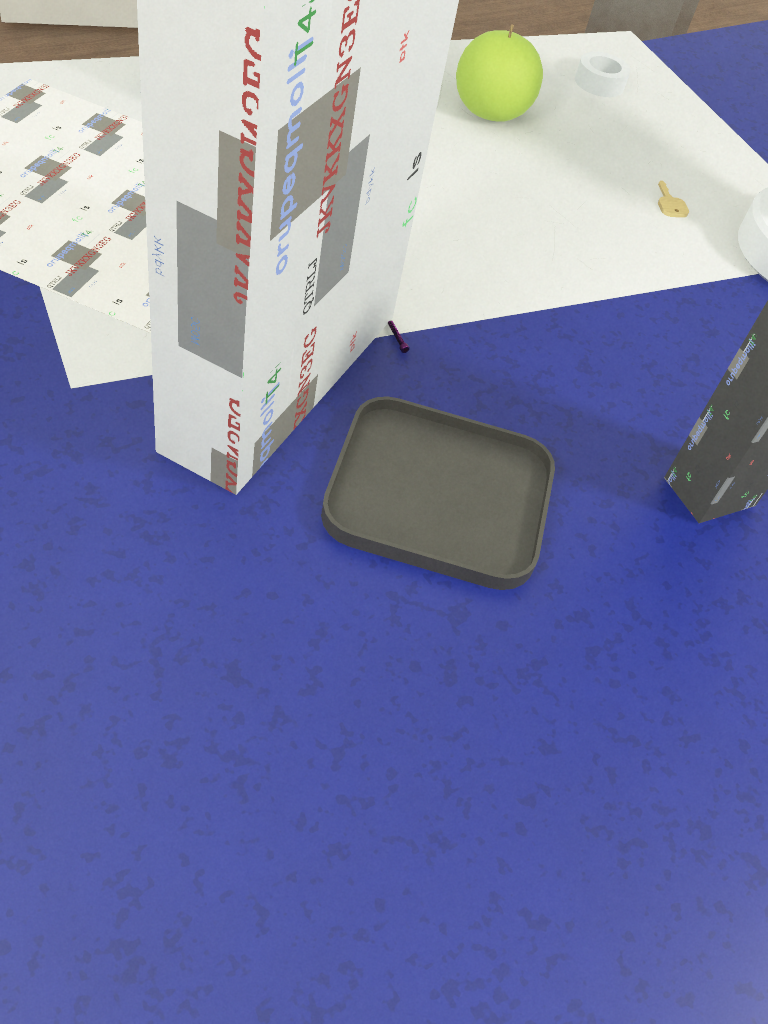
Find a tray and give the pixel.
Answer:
[440, 493]

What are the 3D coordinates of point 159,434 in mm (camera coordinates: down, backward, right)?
(-45, -564, -130)

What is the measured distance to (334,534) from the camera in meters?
0.557

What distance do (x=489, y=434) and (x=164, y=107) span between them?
0.295 metres

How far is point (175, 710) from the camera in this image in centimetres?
48.0

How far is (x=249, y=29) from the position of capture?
36.0cm

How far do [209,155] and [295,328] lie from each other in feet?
0.431

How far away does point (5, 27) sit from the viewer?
2100 millimetres

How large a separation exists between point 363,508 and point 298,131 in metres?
0.223

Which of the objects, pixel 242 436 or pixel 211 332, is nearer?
pixel 211 332

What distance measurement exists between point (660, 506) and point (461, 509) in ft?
0.431

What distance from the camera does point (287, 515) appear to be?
56.5cm

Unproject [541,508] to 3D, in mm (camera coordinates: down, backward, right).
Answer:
(-2, -593, 96)

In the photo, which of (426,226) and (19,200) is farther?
(426,226)

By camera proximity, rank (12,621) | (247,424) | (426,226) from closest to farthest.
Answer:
1. (12,621)
2. (247,424)
3. (426,226)

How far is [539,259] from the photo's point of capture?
2.481ft

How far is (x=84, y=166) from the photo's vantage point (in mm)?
740

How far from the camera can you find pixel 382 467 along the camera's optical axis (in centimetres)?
59.5
